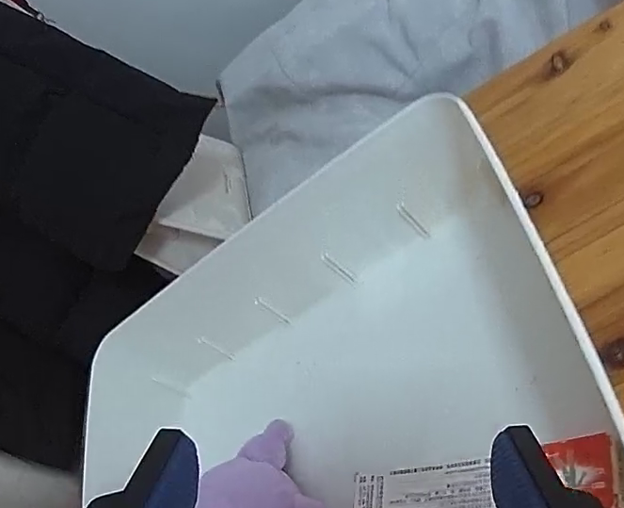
deeper of the spot at x=119, y=383 and the spot at x=20, y=229	spot at x=20, y=229
farther from lens, the spot at x=149, y=477 or the spot at x=190, y=418	spot at x=190, y=418
the spot at x=116, y=400 depth (mm)	361
the spot at x=310, y=171 depth estimate (mm)	583
